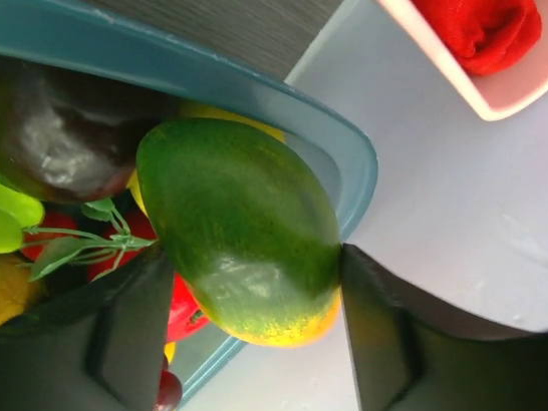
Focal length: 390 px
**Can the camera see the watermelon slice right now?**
nope

**How far apart, point to point, are point (23, 253) and point (521, 148) in cm?**
~24 cm

**How much distance separates the camera from the green mango at (234, 231) in cm?**
~11 cm

